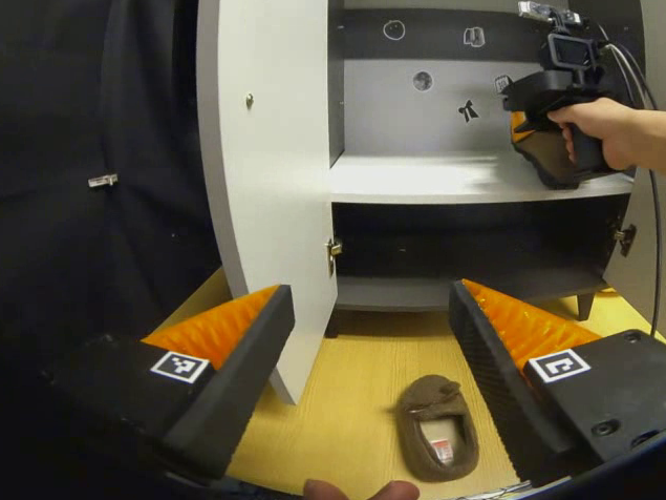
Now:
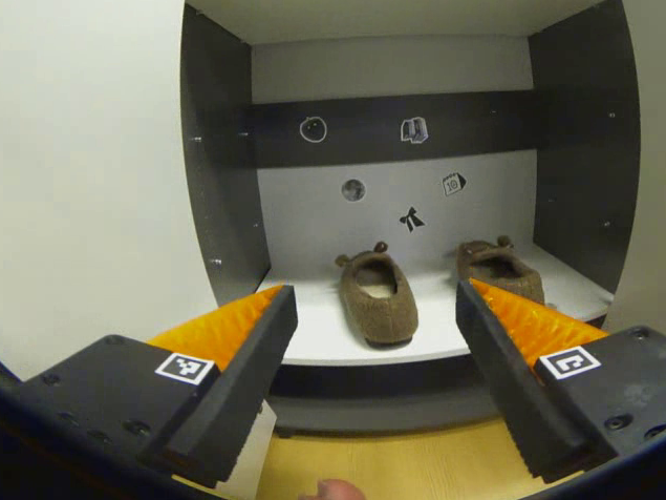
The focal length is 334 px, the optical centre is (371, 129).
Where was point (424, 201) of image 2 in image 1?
[479, 95]
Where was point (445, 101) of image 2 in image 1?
[499, 17]
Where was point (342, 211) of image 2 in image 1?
[412, 97]
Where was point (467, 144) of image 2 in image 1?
[514, 52]
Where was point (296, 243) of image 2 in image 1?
[372, 121]
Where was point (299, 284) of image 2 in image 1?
[371, 156]
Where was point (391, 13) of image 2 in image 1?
out of view
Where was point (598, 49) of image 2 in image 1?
out of view
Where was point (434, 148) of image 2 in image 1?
[489, 52]
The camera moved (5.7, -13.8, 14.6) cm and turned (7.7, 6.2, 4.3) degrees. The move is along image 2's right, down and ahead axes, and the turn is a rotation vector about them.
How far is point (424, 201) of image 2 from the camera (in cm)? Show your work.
In image 1: (479, 95)
Lens distortion: too large to triangulate
Depth ≈ 54.9 cm
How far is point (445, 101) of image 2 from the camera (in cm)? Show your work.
In image 1: (499, 17)
Lens distortion: too large to triangulate
Depth ≈ 55.2 cm
